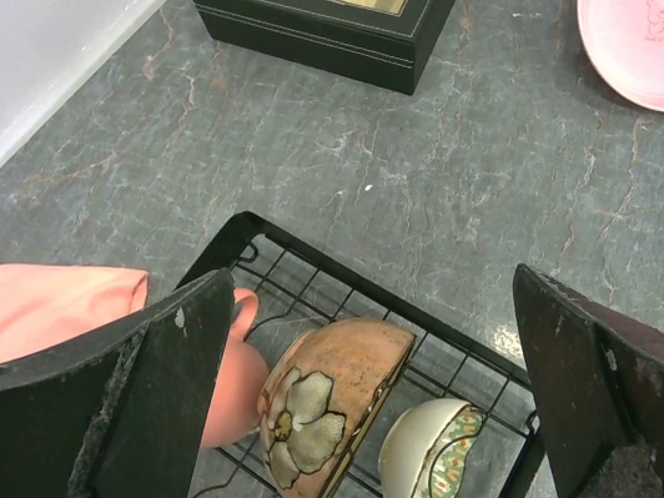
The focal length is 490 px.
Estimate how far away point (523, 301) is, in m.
0.14
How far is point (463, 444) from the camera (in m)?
0.37
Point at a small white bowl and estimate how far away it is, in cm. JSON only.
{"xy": [427, 444], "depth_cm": 30.1}
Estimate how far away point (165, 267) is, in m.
0.45
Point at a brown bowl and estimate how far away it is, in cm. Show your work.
Pixel: (325, 392)
Endpoints: (274, 482), (366, 318)
Apparent span = √((366 − 274)² + (482 − 318)²) = 188 px
True span ≈ 10.8 cm
Distance = focal length × true span / apparent span = 490 × 10.8 / 188 = 28.1 cm
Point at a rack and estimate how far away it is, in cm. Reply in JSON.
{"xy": [305, 288], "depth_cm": 41.8}
